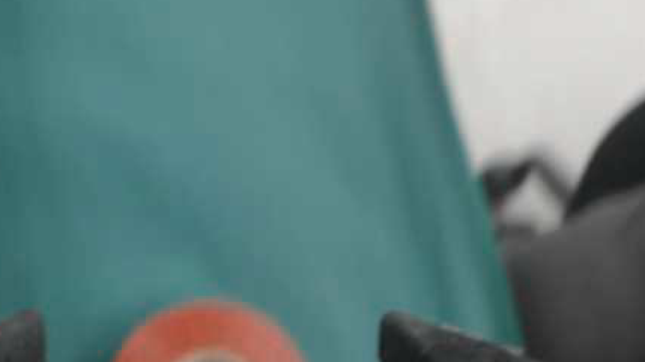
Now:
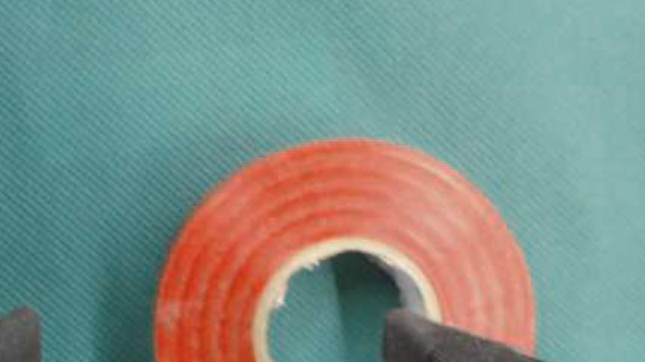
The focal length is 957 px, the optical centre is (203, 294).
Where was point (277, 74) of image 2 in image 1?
[171, 268]
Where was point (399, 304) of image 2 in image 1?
out of view
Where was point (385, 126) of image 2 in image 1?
[232, 295]
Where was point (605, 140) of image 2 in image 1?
[355, 301]
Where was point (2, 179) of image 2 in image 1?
hidden
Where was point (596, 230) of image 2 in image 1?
[354, 351]
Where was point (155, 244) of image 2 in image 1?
out of view
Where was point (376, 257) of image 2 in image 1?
out of view
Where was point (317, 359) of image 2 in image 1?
out of view
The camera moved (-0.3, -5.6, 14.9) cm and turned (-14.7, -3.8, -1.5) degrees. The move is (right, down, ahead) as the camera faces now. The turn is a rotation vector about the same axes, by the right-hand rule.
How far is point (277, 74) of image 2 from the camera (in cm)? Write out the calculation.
In image 1: (171, 268)
Lens distortion: small
With the camera's turn undone = (171, 268) rotated by (14.7, 3.8, 1.5) degrees = (239, 15)
Parallax in y = 15 - 74 = -59 px
Pixels from centre = 15 - 294 = -279 px
Depth = (focal length * move down - pixels from centre * move ahead) / parallax = (957 * (-5.6) - (-279) * 14.9) / (-59) = (-5359.2 - (-4157.1)) / (-59) = -1202.1 / (-59) = 20.4 cm
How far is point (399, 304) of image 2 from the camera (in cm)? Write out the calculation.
In image 1: out of view, so can't triangulate
Depth ≈ 20.5 cm
